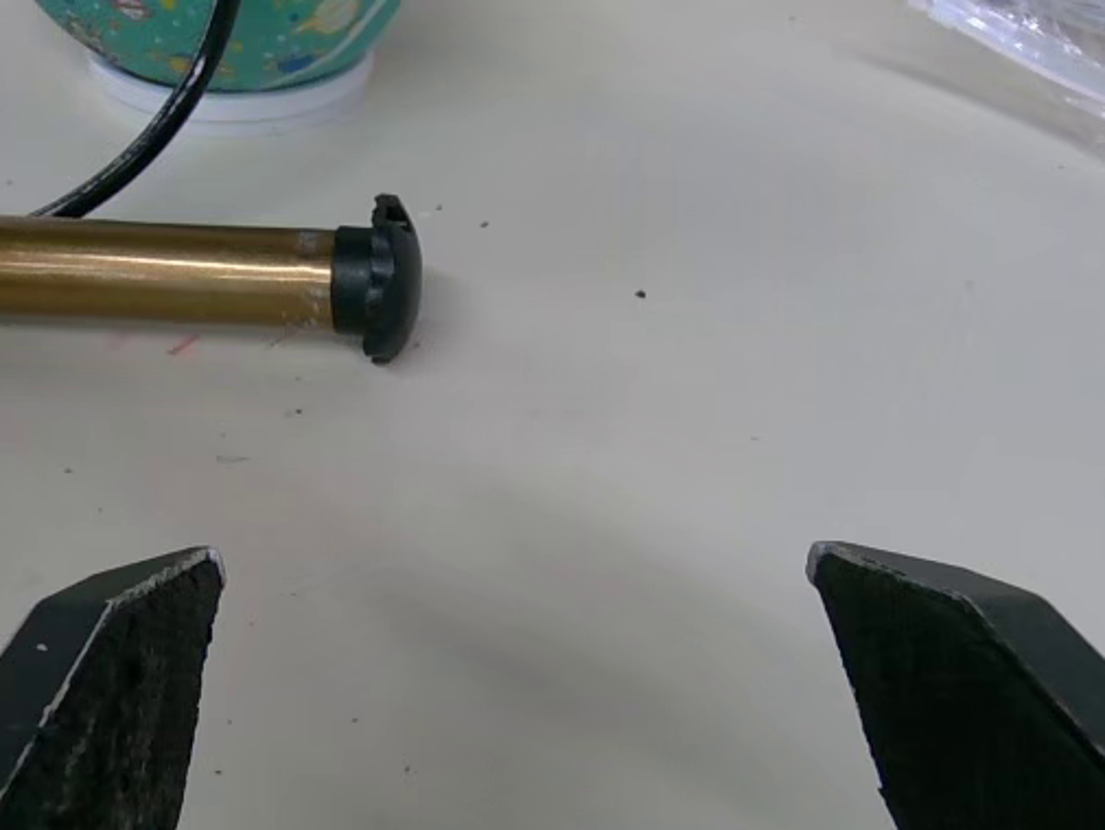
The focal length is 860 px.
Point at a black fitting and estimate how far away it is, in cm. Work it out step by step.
Pixel: (375, 261)
Opposite edges: (377, 200), (377, 362)
Size in pixels = 362 − 200 = 162 px
Physical size ≈ 4.3 cm
Depth = focal length × physical size / size in pixels = 860 × 4.3 / 162 = 22.8 cm
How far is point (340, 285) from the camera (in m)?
0.230
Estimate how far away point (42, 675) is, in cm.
6.5
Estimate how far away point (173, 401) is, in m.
0.237
